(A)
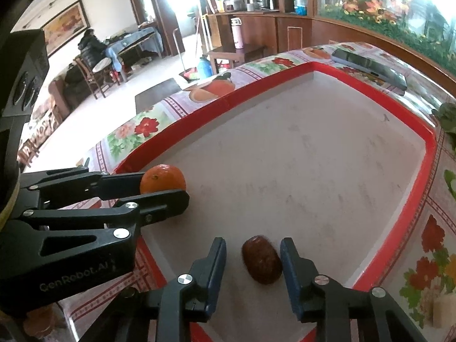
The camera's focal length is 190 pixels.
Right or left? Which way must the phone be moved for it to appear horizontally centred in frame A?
Left
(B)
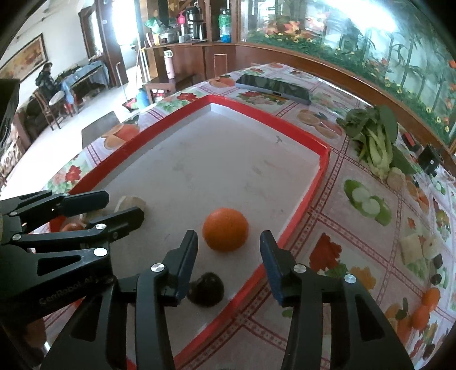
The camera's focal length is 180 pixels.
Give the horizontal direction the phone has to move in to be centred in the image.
Left
